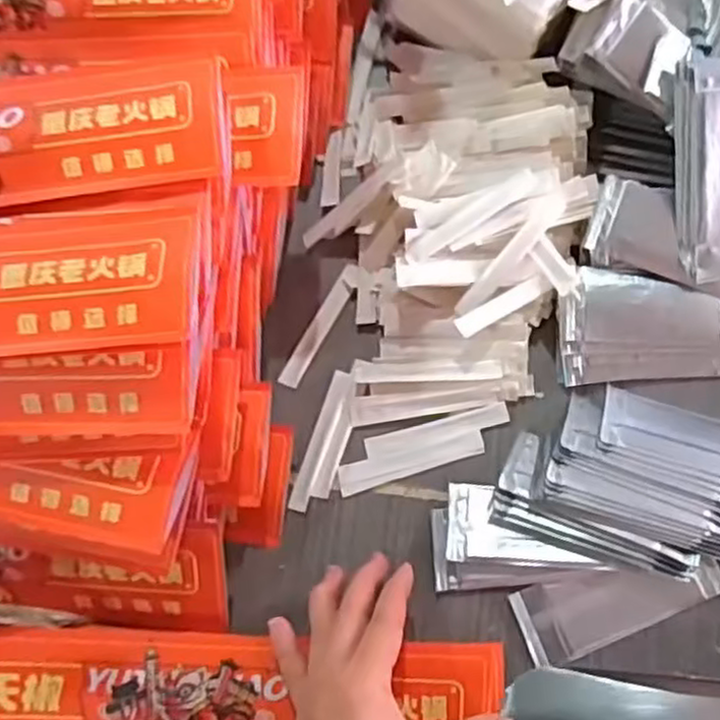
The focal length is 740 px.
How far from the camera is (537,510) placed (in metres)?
0.415

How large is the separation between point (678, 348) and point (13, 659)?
1.392ft

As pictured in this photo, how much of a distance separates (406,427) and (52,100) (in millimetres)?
267

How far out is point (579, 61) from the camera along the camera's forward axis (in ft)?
1.535

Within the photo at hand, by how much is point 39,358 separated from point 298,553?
17.7 cm

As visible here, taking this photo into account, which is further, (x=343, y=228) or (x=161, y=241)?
(x=343, y=228)

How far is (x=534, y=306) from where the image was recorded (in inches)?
18.10

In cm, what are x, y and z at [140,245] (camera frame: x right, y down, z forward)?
(-10.4, -5.4, 39.7)

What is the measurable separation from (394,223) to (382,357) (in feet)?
0.281

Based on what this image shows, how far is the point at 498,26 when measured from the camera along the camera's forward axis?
0.471m

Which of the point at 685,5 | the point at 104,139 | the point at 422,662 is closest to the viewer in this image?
the point at 422,662

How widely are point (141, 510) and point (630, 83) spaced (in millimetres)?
379

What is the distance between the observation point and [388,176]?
0.477 metres

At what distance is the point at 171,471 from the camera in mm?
413

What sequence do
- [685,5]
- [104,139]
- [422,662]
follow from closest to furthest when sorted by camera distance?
[422,662] < [104,139] < [685,5]

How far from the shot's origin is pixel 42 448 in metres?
0.421

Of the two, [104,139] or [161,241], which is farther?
[104,139]

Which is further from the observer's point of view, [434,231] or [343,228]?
[343,228]

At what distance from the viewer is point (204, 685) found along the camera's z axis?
402 millimetres

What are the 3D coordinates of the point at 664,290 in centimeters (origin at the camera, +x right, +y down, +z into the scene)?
(19.2, -4.3, 44.5)

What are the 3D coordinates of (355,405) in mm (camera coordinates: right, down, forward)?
(0, 30, 474)

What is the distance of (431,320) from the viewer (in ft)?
1.541

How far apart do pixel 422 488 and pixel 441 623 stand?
0.082 meters
